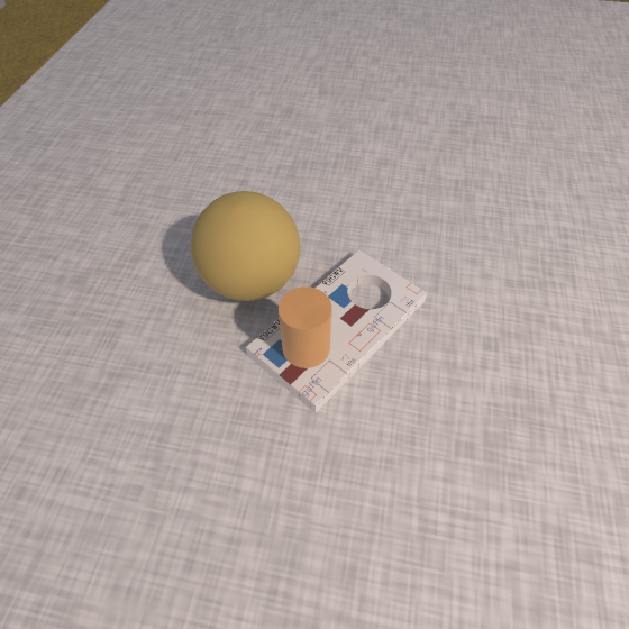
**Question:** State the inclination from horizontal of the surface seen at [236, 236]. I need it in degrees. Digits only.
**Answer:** 35

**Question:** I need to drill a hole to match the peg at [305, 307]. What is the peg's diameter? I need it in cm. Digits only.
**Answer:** 3.0

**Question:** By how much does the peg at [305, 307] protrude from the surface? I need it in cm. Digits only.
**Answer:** 4.2

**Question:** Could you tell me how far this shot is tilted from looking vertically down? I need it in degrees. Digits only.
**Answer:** 36

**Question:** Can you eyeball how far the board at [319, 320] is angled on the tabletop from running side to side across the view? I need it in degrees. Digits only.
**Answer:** 48

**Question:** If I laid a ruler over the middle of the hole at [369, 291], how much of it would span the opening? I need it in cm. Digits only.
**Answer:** 3.0

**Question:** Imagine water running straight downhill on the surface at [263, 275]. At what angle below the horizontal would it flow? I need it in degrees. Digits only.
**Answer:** 78

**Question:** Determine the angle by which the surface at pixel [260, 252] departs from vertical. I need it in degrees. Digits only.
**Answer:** 38

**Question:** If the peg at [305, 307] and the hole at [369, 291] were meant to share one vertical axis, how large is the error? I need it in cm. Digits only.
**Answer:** 6.1

